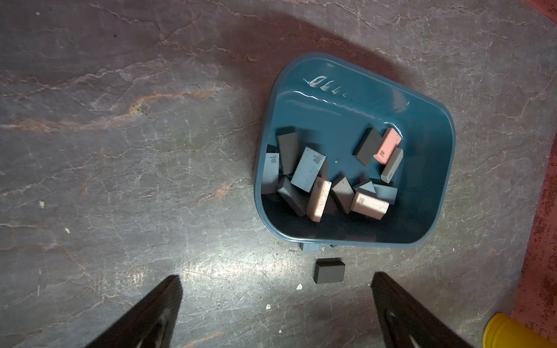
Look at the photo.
The picture puts pixel (132,297) at a depth of 8.2 inches.
The picture puts pixel (291,110) at a depth of 9.2 inches.
The depth of pixel (89,30) is 6.7 inches.
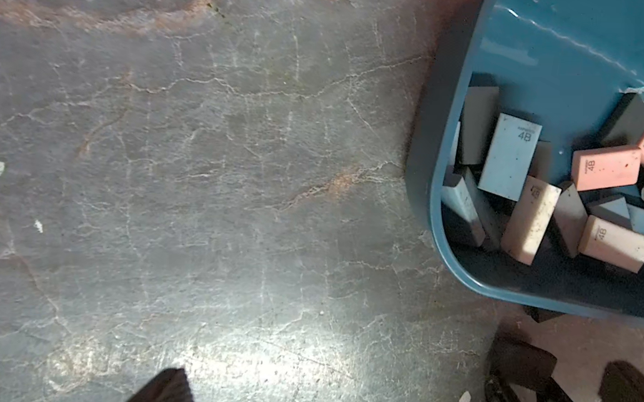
The picture puts pixel (38,170) at a depth of 8.6 inches.
The picture puts pixel (559,135) at a depth of 10.2 inches.
The depth of pixel (187,95) is 8.7 inches.
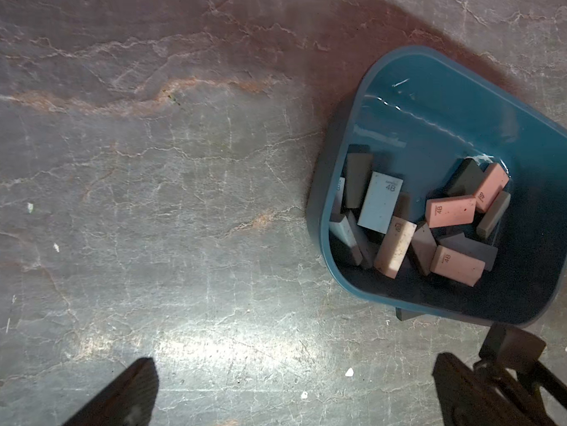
The picture puts pixel (54,292) at a depth of 8.1 inches.
The picture puts pixel (1,158) at a depth of 7.4 inches.
The depth of pixel (170,73) is 8.1 inches.
